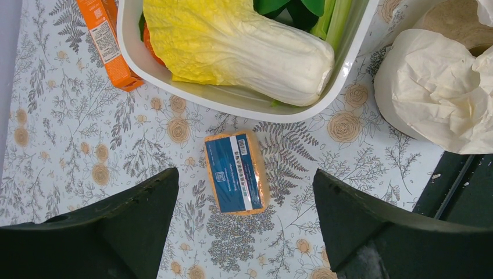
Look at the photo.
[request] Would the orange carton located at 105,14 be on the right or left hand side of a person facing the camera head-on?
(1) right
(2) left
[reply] 1
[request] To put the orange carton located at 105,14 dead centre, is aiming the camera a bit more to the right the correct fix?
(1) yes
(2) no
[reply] 2
